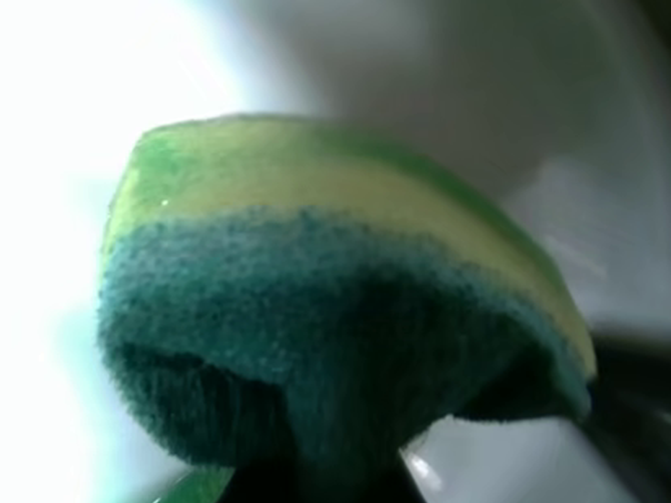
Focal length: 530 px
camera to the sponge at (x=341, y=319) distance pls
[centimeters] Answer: The camera sees the sponge at (x=341, y=319) at a depth of 6.6 cm.
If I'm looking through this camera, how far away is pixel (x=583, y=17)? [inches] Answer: Pixel (x=583, y=17) has a depth from the camera of 3.6 in.
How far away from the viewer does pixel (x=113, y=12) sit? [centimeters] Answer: The range from the camera to pixel (x=113, y=12) is 6.7 cm.
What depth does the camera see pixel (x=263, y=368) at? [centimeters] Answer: Pixel (x=263, y=368) appears at a camera distance of 6.9 cm.
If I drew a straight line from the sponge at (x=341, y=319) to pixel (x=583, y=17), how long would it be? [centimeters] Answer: The distance separating the sponge at (x=341, y=319) and pixel (x=583, y=17) is roughly 6.9 cm.
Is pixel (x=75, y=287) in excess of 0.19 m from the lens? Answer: No
